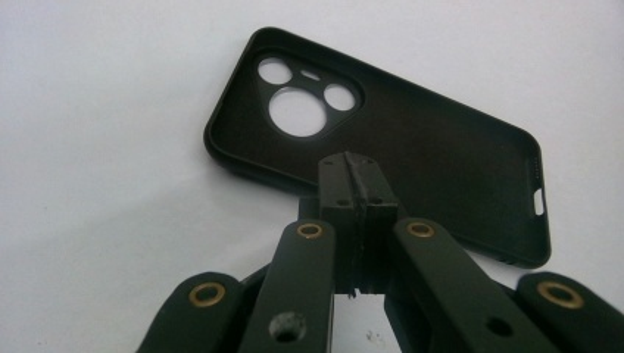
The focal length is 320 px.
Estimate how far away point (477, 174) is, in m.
0.166
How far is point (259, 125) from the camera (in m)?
0.148
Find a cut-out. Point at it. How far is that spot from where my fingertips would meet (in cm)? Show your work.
Where the fingertips would meet: pixel (340, 182), depth ≈ 11.2 cm
Cut-out: pixel (295, 108), depth ≈ 16.0 cm
Ahead = object depth − fingertip depth = 16.0 − 11.2 = 4.8 cm
Right of the fingertips ≈ -1.8 cm
Down from the fingertips ≈ -3.6 cm
Distance = √(ahead² + right² + down²) = √(4.8² + (-1.8)² + (-3.6)²) = 6.3 cm
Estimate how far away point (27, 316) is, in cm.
10.1
